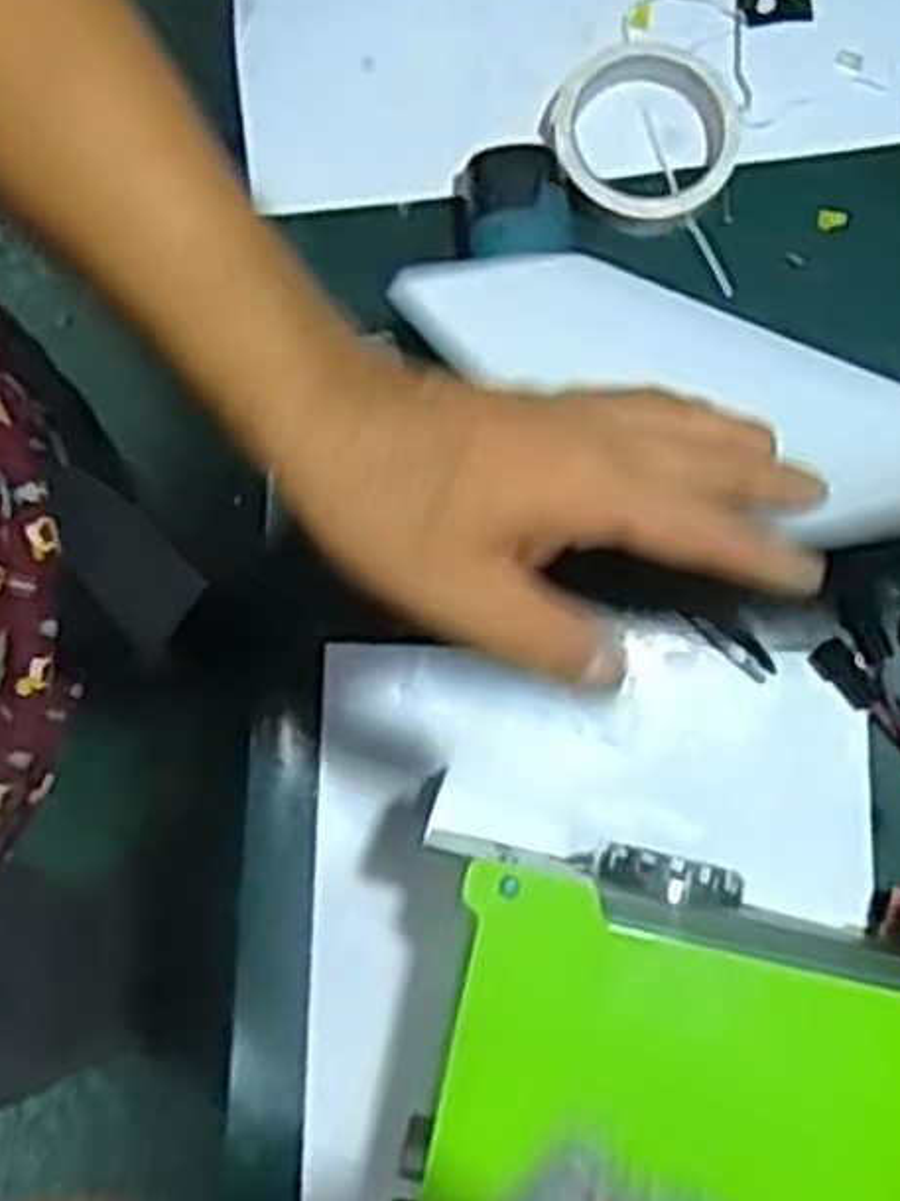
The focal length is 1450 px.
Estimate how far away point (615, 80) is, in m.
0.745
